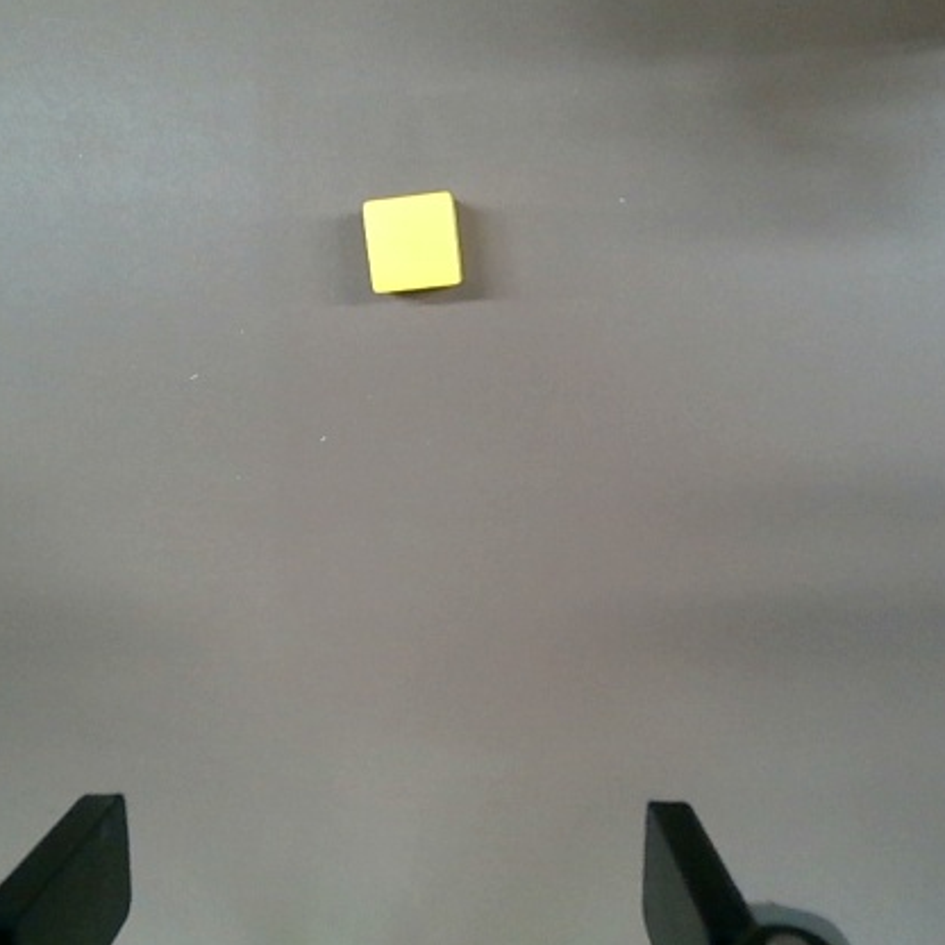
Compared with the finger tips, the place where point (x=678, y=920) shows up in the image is lower.
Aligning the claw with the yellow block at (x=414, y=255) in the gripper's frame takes 0.3 inches to the left and 6.2 inches up.
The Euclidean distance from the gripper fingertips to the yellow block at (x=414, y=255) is 14.9 inches.
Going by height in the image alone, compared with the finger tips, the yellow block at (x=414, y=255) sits higher.
